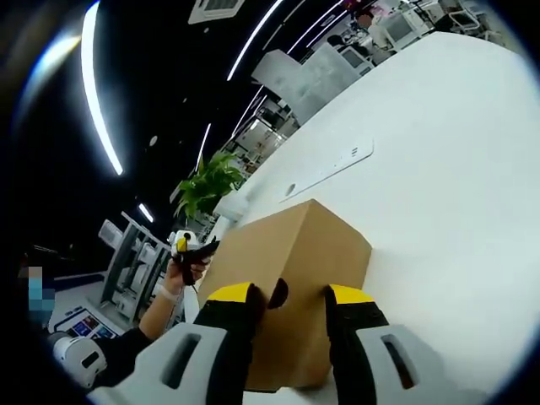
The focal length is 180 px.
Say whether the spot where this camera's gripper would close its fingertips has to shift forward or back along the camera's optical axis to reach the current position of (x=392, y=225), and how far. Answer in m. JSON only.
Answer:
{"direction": "forward", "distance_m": 0.033}

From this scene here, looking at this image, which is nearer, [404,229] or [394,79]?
[404,229]

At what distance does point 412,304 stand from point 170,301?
60.2 cm

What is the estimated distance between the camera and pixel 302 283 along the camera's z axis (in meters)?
0.110

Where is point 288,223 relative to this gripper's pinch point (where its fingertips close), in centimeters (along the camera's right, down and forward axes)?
(-0.8, -4.1, 1.3)

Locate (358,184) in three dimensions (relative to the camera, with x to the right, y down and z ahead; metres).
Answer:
(0.111, -0.032, 0.249)

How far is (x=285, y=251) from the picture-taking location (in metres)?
0.118

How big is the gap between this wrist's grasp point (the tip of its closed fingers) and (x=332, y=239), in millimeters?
39

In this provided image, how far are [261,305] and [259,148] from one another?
489.6 centimetres

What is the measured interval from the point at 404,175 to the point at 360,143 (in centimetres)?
15.3

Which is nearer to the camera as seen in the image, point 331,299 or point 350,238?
point 331,299

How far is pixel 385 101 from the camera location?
298mm

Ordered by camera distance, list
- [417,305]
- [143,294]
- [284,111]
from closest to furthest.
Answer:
[417,305]
[143,294]
[284,111]

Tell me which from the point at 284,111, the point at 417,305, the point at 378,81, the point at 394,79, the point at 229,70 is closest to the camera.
the point at 417,305

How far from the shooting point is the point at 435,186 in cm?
13.1

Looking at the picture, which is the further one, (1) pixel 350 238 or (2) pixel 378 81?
(2) pixel 378 81

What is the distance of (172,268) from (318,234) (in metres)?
0.491

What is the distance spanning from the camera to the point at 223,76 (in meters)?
3.097

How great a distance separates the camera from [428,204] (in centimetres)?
13.2

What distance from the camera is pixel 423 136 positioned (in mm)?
171

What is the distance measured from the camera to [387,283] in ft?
0.426

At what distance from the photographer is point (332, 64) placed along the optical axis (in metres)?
0.659

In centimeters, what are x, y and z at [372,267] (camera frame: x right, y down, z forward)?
(8.9, 6.2, 15.4)

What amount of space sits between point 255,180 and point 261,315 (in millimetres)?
1026

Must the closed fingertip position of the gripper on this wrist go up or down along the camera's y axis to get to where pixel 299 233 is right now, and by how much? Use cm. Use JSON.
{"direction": "up", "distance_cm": 3.6}

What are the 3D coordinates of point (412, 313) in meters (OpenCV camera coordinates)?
(0.101, 0.085, 0.092)
